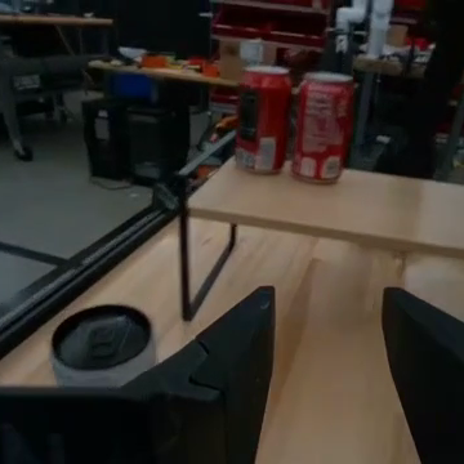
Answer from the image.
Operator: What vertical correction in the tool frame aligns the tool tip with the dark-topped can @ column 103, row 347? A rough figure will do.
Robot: Down: 8 centimetres.
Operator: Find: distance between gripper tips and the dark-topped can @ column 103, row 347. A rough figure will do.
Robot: 17 centimetres.
